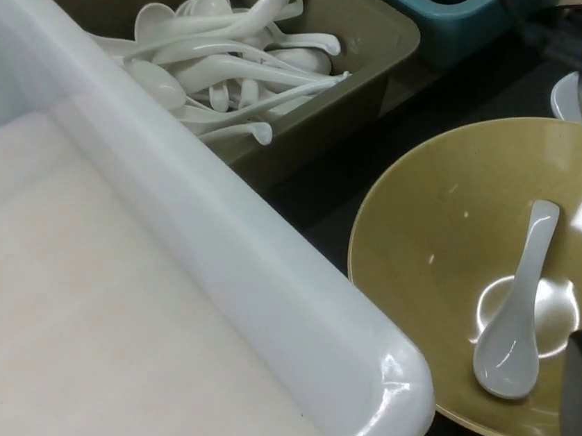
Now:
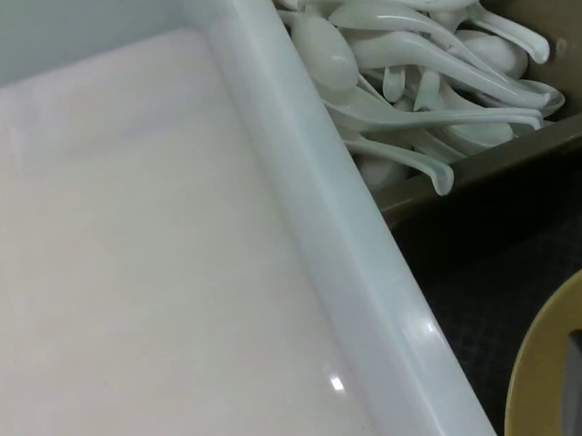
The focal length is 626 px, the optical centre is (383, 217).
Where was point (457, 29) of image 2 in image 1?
[265, 49]
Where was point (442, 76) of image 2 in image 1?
[258, 82]
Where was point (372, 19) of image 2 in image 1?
[187, 51]
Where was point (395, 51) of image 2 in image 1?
[213, 71]
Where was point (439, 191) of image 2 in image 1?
[261, 142]
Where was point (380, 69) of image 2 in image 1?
[205, 90]
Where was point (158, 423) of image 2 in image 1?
[63, 429]
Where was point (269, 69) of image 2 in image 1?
[89, 73]
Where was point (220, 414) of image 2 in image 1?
[122, 404]
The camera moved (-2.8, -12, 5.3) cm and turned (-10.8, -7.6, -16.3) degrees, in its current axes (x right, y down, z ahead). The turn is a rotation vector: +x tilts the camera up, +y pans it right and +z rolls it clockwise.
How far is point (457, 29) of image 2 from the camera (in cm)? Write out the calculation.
In image 1: (265, 49)
Lens distortion: small
With the camera's turn undone = (265, 49) rotated by (10.8, 7.6, 16.3) degrees = (415, -99)
Disparity in y = -99 - 29 = -128 px
Pixels from centre = -99 - 217 = -316 px
Depth = (focal length · move down - pixels from centre · move ahead) / disparity = (626 · (-12) - (-316) · 5.3) / (-128) = (-7512 - (-1674.8)) / (-128) = -5837.2 / (-128) = 45.6 cm
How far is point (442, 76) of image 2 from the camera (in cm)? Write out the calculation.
In image 1: (258, 82)
Lens distortion: small
With the camera's turn undone = (258, 82) rotated by (10.8, 7.6, 16.3) degrees = (399, -64)
Disparity in y = -64 - 76 = -140 px
Pixels from centre = -64 - 217 = -281 px
Depth = (focal length · move down - pixels from centre · move ahead) / disparity = (626 · (-12) - (-281) · 5.3) / (-140) = (-7512 - (-1489.3)) / (-140) = -6022.7 / (-140) = 43.0 cm
